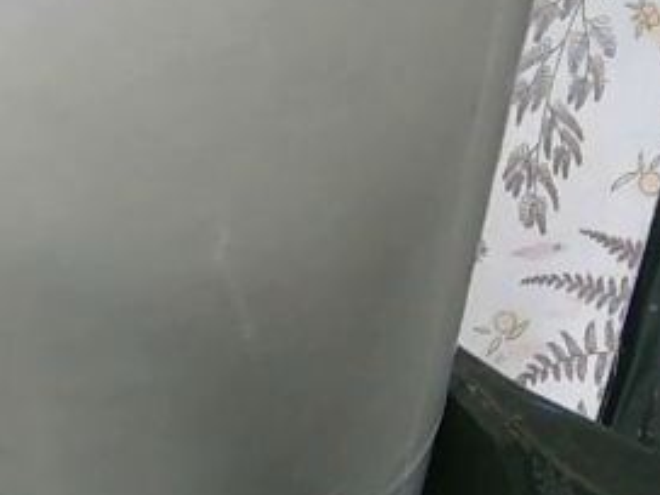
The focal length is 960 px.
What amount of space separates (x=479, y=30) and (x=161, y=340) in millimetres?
33

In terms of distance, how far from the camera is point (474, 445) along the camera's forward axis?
4.23 inches

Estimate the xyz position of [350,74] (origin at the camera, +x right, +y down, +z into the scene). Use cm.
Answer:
(0.1, -1.2, 6.4)

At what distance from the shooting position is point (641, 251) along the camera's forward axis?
35.9 cm

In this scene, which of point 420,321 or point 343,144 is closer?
point 343,144

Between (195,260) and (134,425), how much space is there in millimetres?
18

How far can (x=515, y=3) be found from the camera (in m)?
0.07

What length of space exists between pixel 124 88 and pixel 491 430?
0.198 feet

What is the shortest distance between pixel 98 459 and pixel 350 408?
0.02m

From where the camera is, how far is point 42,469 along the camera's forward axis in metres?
0.08

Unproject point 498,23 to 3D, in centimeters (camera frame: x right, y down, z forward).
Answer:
(1.2, -1.7, 7.2)

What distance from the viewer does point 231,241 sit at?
0.07 m

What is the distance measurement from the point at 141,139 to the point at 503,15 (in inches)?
1.15

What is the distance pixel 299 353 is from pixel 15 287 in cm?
2.3

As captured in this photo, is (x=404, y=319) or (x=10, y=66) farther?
(x=404, y=319)

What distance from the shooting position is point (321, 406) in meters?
0.08

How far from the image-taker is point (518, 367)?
351mm

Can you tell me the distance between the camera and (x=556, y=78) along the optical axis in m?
0.37

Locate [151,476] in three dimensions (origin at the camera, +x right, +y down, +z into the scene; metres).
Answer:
(-0.015, 0.020, 0.082)

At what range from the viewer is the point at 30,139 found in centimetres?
6.0
